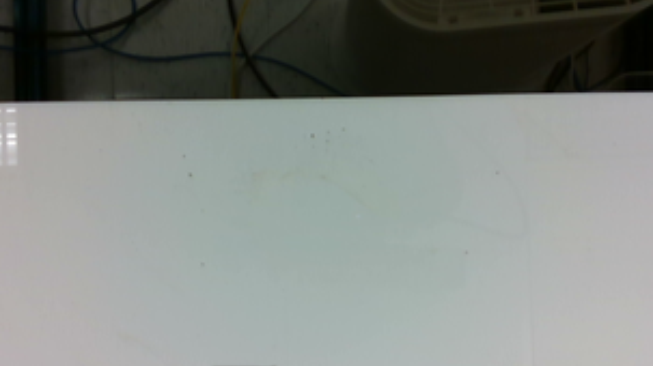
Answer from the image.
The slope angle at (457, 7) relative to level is 2°.
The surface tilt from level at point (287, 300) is 0°.
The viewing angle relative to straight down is 3°.
